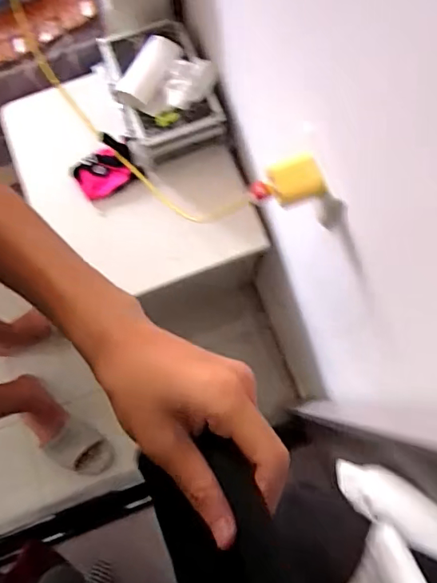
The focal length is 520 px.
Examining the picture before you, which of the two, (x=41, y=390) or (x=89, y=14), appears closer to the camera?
(x=89, y=14)

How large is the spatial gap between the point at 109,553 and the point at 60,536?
10.9cm

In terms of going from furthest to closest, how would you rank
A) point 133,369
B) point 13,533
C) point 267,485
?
point 13,533 → point 133,369 → point 267,485

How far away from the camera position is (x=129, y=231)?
90.4 centimetres

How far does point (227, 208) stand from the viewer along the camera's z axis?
0.900 metres

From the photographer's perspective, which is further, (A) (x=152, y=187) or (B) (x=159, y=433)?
(A) (x=152, y=187)

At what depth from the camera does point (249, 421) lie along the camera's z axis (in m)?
0.276

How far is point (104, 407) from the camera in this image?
130.5cm

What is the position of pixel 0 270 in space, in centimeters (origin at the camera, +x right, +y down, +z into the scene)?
(-15.1, -1.5, 35.6)

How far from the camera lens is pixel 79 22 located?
911 millimetres

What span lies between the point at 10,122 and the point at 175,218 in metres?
0.349

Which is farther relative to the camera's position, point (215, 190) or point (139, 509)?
point (139, 509)

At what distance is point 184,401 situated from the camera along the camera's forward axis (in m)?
0.286

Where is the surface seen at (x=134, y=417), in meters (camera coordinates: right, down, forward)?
(-0.048, 0.070, 0.300)

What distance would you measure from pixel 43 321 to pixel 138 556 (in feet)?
1.795

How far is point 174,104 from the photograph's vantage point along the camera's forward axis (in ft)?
2.655

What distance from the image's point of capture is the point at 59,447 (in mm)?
1234

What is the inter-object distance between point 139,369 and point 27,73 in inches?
32.46

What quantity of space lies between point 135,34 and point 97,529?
0.982m

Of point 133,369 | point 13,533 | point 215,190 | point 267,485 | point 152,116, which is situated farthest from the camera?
point 13,533

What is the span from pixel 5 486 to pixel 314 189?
3.304 feet

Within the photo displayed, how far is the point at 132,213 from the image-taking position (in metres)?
0.898

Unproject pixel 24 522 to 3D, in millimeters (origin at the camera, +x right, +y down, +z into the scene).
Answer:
(-408, 479, 1125)
